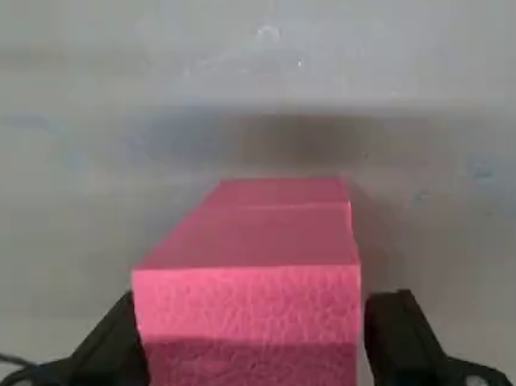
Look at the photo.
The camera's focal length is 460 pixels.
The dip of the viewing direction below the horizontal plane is 76 degrees.
